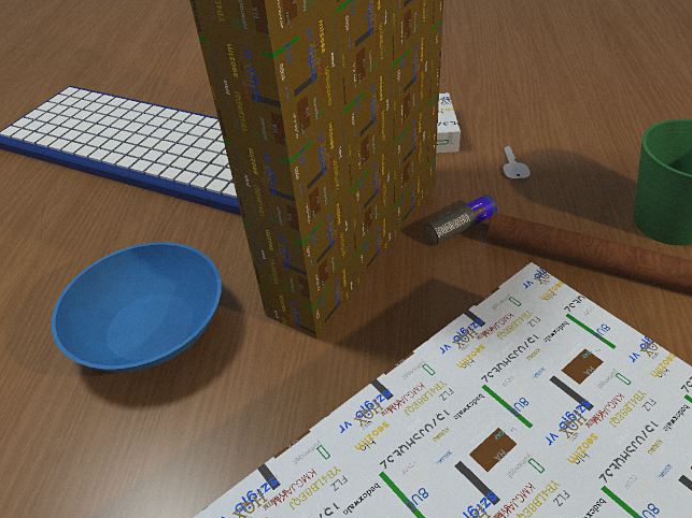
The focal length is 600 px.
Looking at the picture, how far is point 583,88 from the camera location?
71.7 centimetres

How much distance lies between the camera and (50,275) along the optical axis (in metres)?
0.546

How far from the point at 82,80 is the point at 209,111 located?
0.694 feet

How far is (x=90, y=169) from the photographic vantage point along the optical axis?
64.2cm

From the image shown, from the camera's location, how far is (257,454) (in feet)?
1.351

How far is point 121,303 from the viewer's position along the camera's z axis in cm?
50.7

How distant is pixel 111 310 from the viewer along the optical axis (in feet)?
1.647

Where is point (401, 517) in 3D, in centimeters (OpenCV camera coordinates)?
(3.0, 13.5, 31.9)

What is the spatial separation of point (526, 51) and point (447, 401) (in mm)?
593

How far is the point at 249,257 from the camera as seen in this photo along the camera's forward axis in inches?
21.50

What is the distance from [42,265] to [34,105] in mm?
314

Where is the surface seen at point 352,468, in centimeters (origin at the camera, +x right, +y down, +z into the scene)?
(0.4, 11.7, 34.0)

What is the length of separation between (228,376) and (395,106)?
0.241 m

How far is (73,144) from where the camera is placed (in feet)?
2.181

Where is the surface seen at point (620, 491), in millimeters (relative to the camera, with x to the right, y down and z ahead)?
(146, 124, 321)

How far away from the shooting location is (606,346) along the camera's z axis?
386 mm

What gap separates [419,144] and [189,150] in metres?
0.259
